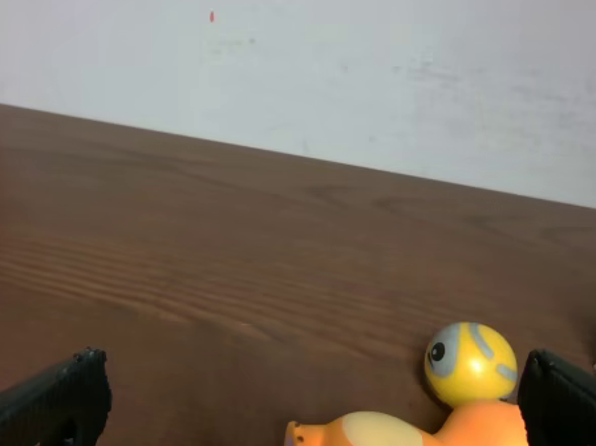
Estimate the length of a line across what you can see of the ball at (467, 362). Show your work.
True size ≈ 5.6 cm
Opposite edges: (426, 370), (514, 355)
Size in the image = √((514 − 426)² + (370 − 355)²) = 89 px
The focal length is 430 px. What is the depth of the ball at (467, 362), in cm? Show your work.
Depth = focal length × true size / size in the image = 430 × 5.6 / 89 = 27.1 cm
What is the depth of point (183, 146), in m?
0.605
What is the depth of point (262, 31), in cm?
54.5
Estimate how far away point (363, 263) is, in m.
0.423
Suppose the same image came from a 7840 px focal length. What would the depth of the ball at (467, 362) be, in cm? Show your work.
Depth = focal length × true size / size in the image = 7840 × 5.6 / 89 = 493.3 cm
